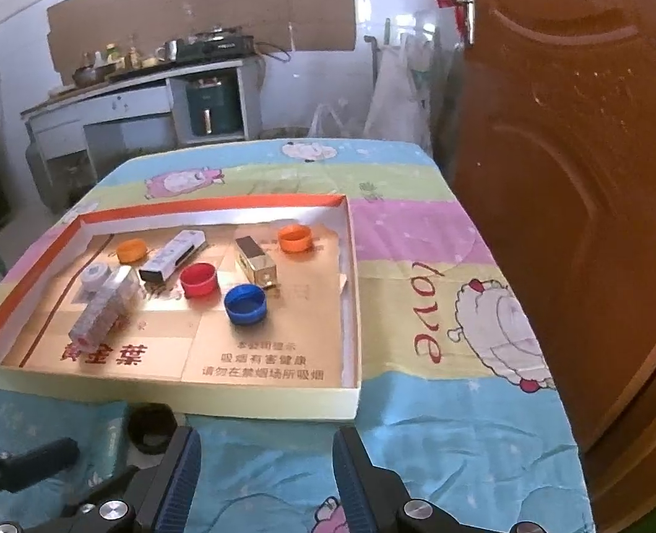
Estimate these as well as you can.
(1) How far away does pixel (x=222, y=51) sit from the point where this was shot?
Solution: 140.0 cm.
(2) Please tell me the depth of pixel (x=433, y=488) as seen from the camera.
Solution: 17.1 cm.
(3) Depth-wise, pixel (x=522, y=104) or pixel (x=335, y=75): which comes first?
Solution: Pixel (x=522, y=104).
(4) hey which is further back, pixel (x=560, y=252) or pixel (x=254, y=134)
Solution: Pixel (x=254, y=134).
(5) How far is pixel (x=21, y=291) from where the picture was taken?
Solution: 27.0 cm.
